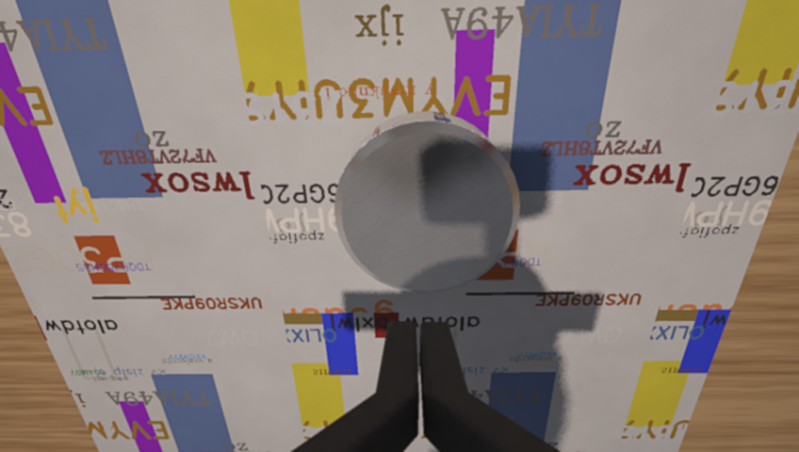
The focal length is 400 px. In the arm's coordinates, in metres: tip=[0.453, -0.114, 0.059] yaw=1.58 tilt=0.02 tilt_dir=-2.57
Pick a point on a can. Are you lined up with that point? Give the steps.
Can: pixel (426, 202)
Going straight down, the gripper lands at: (413, 224)
Error right in the picture ≈ 0.005 m
Error up in the picture ≈ 0.011 m
Picture right, in the arm's axes = (cos(yaw), sin(yaw)) = (cos(1.58), sin(1.58)) = (-0.009, 1.000)
Picture up, in the arm's axes = (-sin(yaw), cos(yaw)) = (-1.000, -0.009)
Move = error right × picture right + error up × picture up = 0.005 × (-0.009, 1.000) + 0.011 × (-1.000, -0.009) = (-0.011, 0.005) m
Goal = tip + move = (0.453, -0.114) + (-0.011, 0.005) = (0.442, -0.109) m
Distance to move = √((-0.011)² + 0.005²) = 0.012 m
Lined up (within 0.02 m)? 0.012 < 0.02, so yes
